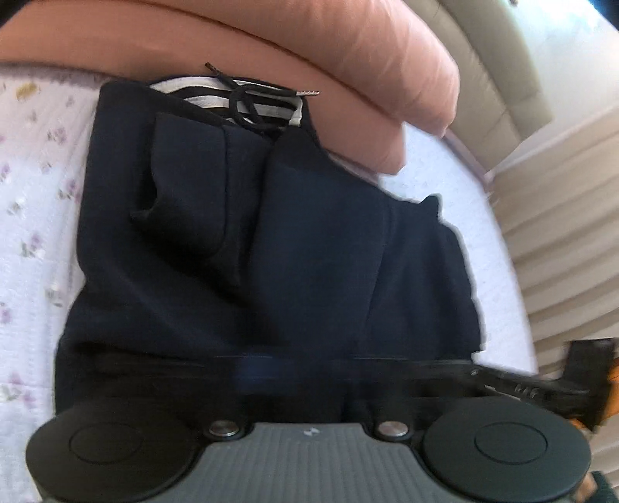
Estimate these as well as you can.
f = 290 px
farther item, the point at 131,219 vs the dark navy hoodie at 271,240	dark navy hoodie at 271,240
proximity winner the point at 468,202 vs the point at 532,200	point at 468,202
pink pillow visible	Yes
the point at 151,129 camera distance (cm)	15.0
